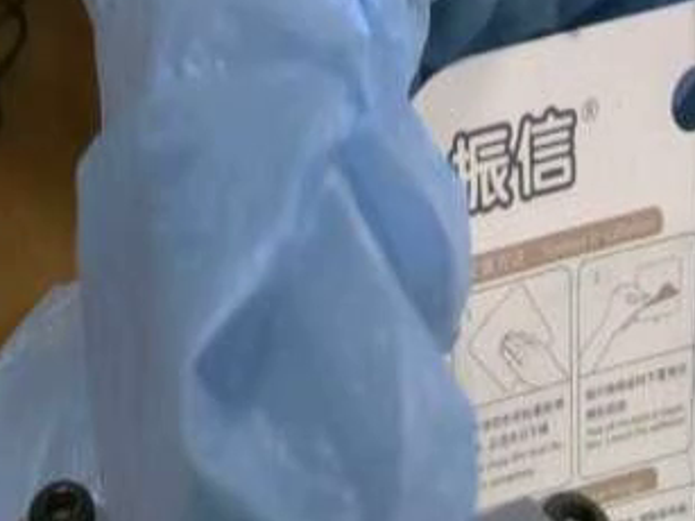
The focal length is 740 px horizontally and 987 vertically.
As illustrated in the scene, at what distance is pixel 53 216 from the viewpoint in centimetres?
110.1

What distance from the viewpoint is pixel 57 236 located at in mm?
1086

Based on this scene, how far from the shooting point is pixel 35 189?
3.628ft

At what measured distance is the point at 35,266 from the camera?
3.437 feet

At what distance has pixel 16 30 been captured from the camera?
1236 mm
